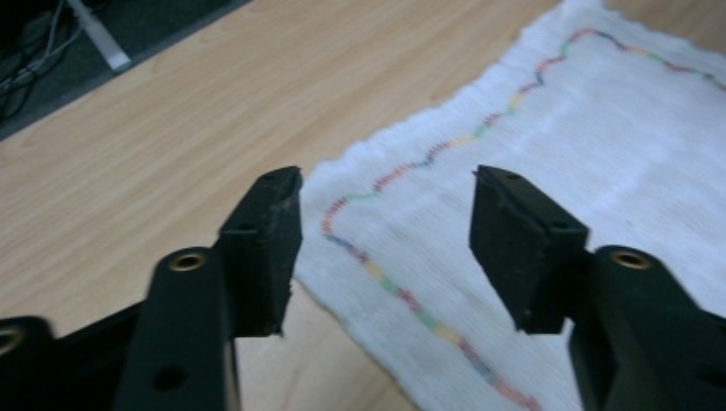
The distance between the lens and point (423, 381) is 5.7 inches.
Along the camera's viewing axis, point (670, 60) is 8.8 inches out.
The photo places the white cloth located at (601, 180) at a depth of 7.3 inches.
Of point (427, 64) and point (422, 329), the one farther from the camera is point (427, 64).
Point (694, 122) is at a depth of 7.8 inches.
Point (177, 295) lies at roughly 2.6 inches from the camera.
